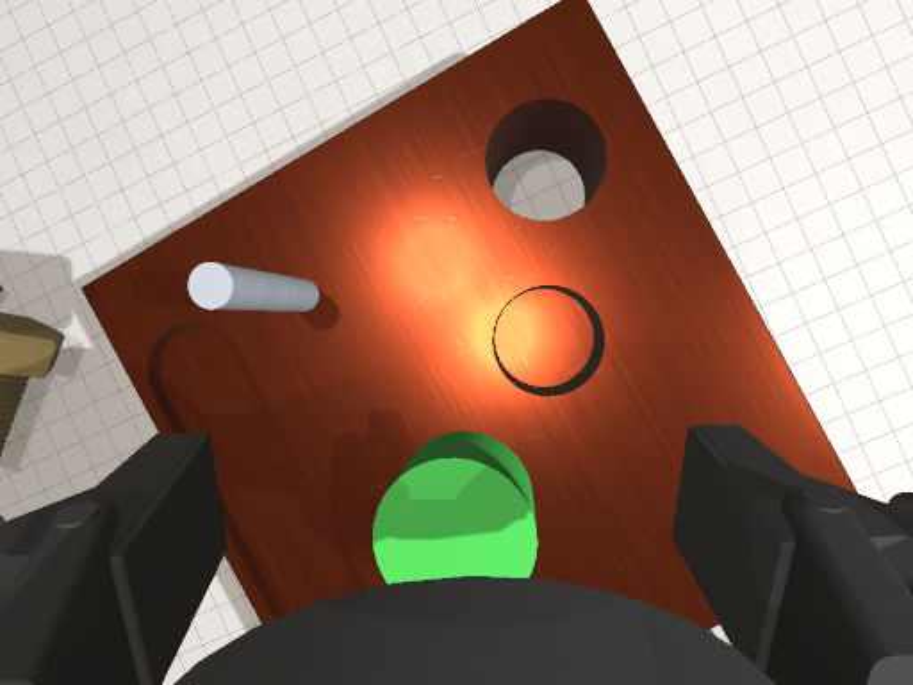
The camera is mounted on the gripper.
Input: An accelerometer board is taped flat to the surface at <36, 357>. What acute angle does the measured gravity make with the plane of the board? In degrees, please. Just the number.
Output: 30
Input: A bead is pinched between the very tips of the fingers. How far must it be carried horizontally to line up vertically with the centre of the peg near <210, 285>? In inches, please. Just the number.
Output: 2.6
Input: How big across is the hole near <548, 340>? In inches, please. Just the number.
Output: 1.4
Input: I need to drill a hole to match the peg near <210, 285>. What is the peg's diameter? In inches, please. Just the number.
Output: 0.4
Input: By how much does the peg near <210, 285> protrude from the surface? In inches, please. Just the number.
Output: 2.3
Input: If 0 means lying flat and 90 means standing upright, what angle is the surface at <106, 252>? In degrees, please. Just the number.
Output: 0
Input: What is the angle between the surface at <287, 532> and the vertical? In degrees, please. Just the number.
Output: 90
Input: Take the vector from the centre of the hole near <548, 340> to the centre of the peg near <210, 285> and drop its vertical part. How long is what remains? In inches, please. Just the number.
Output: 3.1
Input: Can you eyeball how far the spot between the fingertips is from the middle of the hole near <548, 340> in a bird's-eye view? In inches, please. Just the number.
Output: 1.2
